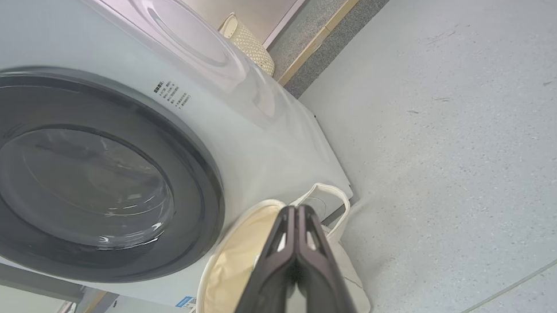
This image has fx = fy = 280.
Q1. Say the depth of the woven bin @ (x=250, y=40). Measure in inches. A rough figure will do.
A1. 44

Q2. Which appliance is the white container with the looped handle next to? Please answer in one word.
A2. Washer

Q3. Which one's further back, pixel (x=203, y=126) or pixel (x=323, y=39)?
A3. pixel (x=323, y=39)

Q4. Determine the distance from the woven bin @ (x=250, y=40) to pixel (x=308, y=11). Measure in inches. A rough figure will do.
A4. 13

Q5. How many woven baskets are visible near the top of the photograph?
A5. One woven basket

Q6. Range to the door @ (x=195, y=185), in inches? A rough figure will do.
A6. 20

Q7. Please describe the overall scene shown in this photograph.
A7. The tilted view shows a white front-loading washing machine with a round dark-rimmed door, standing on a pale grey floor. A white container with a looped handle is on the floor in front of it, partly behind the dark gripper, and a light-coloured woven basket is visible near the top.

